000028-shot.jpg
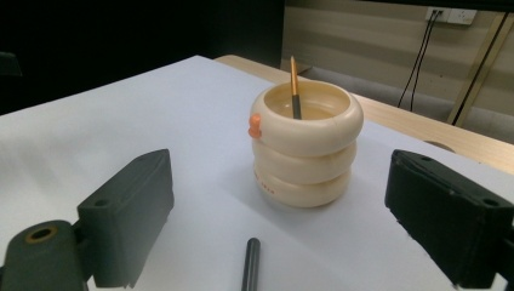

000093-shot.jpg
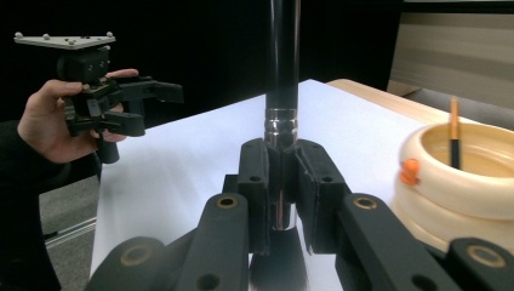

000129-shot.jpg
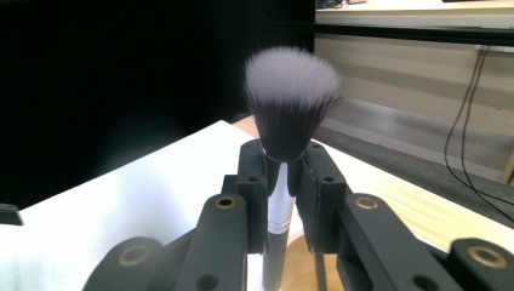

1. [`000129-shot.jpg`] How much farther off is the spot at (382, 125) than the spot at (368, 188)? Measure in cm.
129.3
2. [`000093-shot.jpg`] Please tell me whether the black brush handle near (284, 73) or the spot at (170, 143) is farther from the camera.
spot at (170, 143)
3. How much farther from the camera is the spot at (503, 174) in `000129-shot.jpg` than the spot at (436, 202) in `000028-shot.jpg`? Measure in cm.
114.4
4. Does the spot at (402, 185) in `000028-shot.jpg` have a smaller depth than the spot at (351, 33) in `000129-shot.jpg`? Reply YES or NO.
YES
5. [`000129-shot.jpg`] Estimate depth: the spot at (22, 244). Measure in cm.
38.7
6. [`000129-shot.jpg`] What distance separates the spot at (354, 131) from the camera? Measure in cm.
174.9
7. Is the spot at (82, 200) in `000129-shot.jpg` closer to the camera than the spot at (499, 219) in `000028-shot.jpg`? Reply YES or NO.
NO
